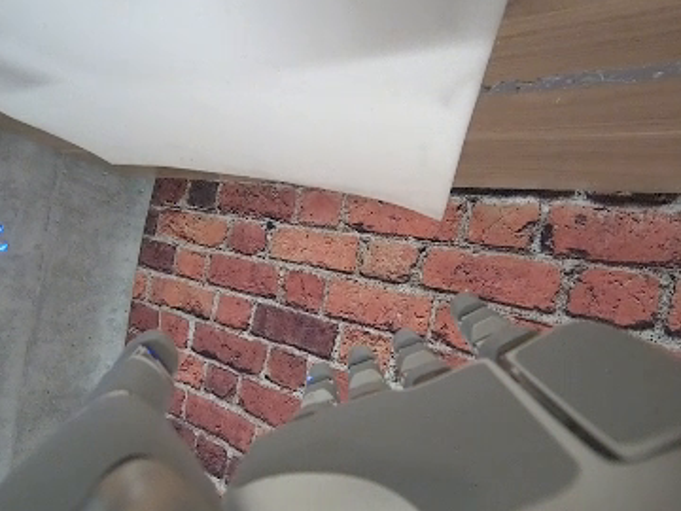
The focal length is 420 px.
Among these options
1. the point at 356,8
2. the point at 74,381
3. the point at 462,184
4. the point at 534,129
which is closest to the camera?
the point at 356,8

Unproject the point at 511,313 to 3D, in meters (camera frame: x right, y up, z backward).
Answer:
(0.222, -0.072, -0.575)

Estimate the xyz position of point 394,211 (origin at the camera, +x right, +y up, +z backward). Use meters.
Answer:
(0.081, 0.062, -0.681)

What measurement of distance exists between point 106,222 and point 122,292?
0.157 metres

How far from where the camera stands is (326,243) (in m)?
0.727

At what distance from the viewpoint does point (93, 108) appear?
1.635ft

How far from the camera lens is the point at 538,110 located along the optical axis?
370 millimetres

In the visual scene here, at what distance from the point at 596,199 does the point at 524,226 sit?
81mm

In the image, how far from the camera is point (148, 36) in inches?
12.49

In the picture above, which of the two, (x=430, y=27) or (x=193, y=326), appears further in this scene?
(x=193, y=326)

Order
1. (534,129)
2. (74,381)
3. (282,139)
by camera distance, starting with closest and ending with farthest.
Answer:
(534,129) < (282,139) < (74,381)

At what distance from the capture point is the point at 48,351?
0.864 m

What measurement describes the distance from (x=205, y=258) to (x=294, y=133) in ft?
1.557

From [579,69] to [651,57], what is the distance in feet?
0.123

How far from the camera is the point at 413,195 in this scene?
0.585 m

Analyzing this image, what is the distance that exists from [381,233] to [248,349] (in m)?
0.320

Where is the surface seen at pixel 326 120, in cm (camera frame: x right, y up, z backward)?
(-1.6, 11.7, -41.0)

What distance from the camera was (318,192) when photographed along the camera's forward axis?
0.748m

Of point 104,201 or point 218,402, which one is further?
point 104,201

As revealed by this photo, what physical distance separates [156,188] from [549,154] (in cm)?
81.5

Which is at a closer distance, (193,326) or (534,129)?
(534,129)

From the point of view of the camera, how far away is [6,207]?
0.778 m

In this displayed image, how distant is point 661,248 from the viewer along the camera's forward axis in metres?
0.513
